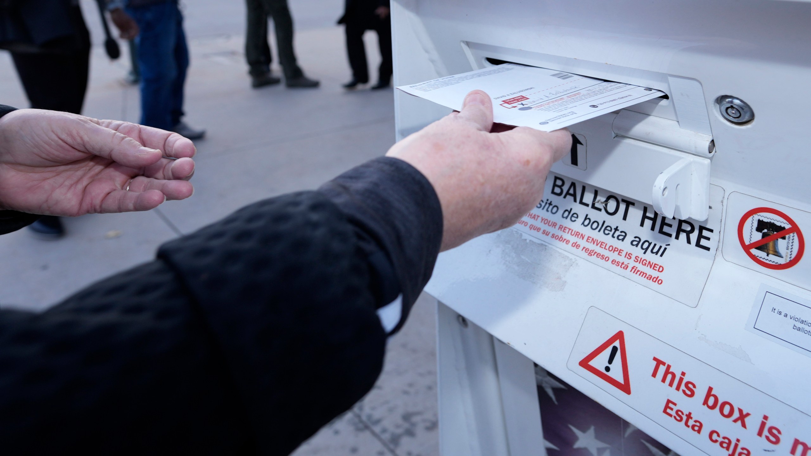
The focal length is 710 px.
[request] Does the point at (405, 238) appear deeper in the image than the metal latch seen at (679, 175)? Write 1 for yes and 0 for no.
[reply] 0
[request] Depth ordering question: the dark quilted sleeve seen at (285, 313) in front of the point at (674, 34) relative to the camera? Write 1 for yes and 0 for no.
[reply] 1
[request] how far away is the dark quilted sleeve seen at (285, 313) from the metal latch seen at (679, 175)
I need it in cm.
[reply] 43.5 centimeters
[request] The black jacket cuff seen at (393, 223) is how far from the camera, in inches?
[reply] 20.8 inches
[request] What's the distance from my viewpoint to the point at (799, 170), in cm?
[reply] 64.0 centimeters
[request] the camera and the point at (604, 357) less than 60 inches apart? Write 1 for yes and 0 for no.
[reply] 1
